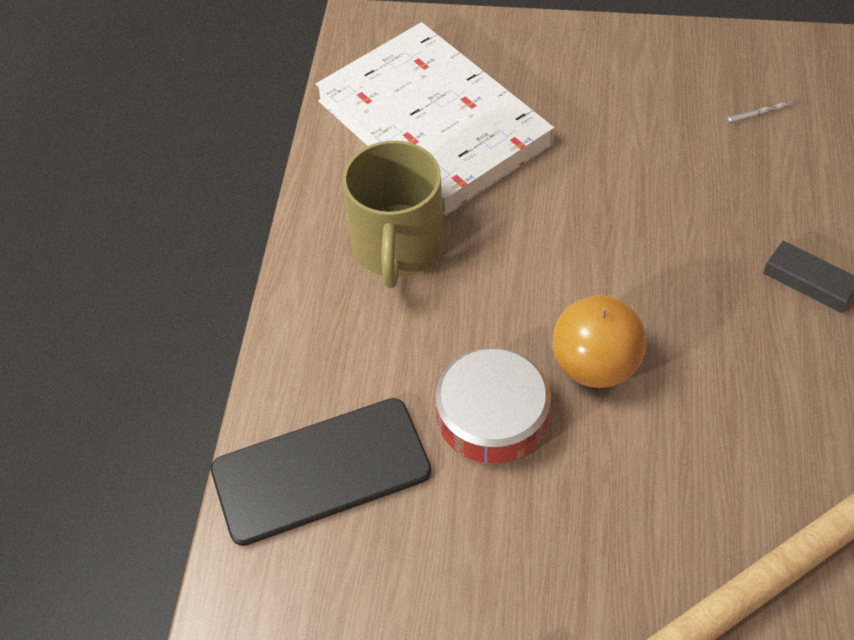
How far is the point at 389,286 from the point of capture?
888 mm

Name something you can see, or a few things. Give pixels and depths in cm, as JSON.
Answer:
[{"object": "can", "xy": [493, 405], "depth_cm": 82.4}]

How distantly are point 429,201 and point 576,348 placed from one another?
0.165 meters

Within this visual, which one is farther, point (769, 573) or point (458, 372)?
point (458, 372)

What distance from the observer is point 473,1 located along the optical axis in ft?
7.384

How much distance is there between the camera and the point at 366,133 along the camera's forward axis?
3.323ft

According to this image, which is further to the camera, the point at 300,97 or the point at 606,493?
the point at 300,97

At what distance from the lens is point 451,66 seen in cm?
104.5

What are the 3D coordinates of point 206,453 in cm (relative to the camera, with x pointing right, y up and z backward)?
(-33.1, -20.1, -169.3)

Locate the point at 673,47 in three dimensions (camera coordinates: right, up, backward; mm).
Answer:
(236, 261, -1081)

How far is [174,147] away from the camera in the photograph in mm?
2052

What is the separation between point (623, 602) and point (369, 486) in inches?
7.72

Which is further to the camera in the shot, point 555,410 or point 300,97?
point 300,97

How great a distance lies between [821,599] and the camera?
0.769 meters

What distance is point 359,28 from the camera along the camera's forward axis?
43.77 inches

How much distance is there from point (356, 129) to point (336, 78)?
5.5 centimetres

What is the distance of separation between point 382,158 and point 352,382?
188 mm

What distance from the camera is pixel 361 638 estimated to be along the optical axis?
2.508 ft
